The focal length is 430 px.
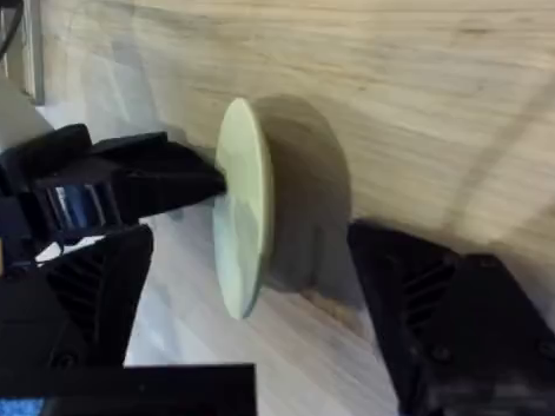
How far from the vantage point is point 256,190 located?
18.5 cm

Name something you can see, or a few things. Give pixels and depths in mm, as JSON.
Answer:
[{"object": "plate", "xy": [243, 220], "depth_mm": 214}]

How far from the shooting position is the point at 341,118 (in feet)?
0.682

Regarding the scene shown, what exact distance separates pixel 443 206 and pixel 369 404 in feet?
0.367

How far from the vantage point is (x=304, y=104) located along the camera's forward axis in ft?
0.727

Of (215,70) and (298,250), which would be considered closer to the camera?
(298,250)

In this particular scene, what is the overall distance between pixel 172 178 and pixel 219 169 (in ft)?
0.114

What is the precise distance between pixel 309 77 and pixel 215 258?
14.3 centimetres

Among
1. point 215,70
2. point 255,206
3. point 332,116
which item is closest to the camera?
point 255,206

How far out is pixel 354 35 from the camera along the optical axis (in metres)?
0.196

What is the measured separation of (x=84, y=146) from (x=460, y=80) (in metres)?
0.231

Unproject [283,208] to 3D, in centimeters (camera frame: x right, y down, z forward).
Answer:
(0.3, 0.0, 24.4)

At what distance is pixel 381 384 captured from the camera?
0.217 metres

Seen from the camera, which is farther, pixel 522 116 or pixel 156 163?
pixel 156 163

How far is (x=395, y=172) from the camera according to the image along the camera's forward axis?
193 mm

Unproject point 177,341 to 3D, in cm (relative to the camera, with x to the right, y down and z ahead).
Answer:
(-8.3, 11.1, 35.5)

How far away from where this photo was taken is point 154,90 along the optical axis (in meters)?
0.318

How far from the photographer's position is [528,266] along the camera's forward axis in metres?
0.163
